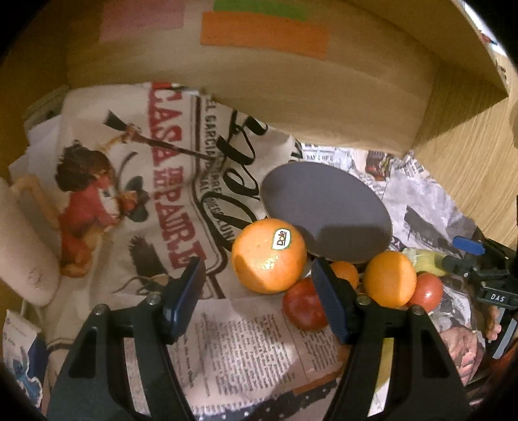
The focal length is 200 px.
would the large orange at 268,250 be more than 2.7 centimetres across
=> Yes.
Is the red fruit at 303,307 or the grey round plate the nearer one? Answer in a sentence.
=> It looks like the red fruit is nearer.
